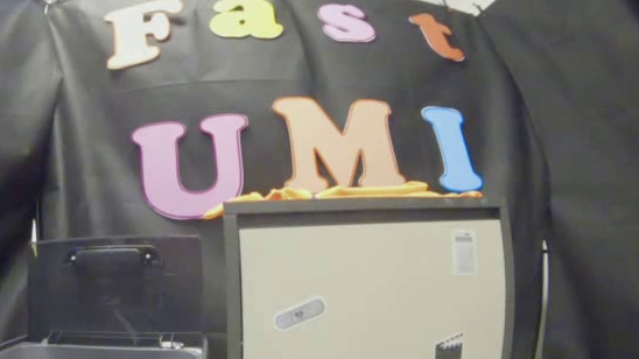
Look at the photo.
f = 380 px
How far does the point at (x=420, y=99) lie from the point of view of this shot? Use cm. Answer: 114.4
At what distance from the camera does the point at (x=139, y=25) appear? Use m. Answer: 1.055
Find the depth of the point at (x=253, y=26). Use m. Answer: 1.125
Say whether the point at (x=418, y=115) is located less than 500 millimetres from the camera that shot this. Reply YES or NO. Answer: NO
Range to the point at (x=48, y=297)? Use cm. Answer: 55.1
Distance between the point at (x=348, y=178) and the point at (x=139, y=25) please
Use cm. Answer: 83.7
